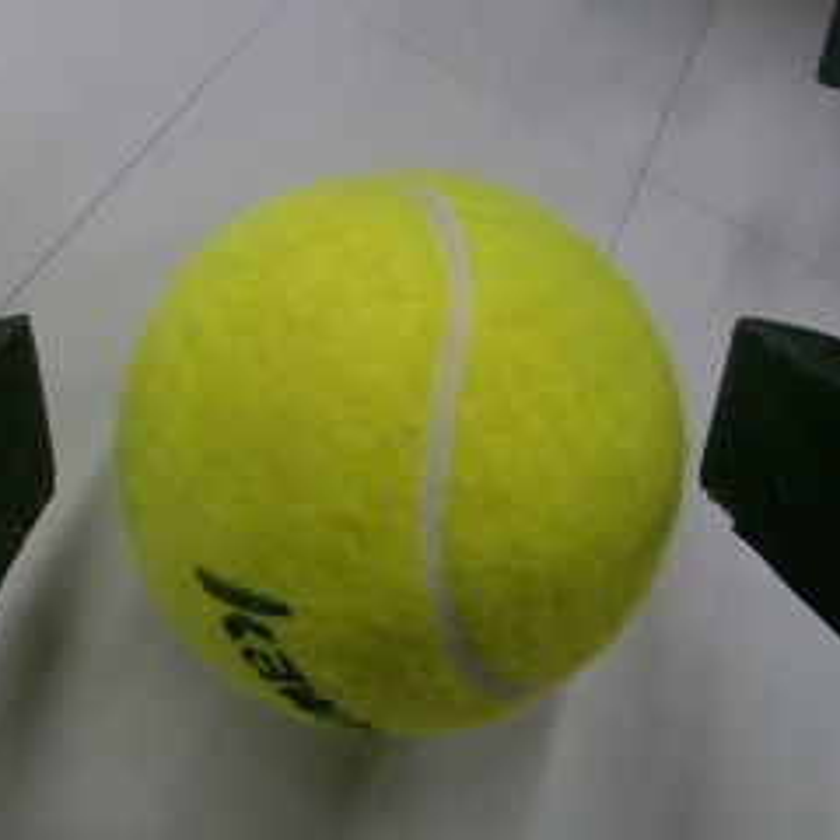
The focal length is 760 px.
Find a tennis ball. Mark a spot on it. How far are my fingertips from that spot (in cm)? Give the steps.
Where the fingertips would meet: at (362, 387), depth ≈ 10.8 cm
Tennis ball: at (404, 432), depth ≈ 6.4 cm
Ahead = object depth − fingertip depth = 6.4 − 10.8 = -4.4 cm
Right of the fingertips ≈ 0.2 cm
Down from the fingertips ≈ 0.6 cm
Total distance = √(ahead² + right² + down²) = √((-4.4)² + 0.2² + 0.6²) = 4.4 cm
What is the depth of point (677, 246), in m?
0.168
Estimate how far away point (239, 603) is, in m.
0.071
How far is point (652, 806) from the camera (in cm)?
11.6
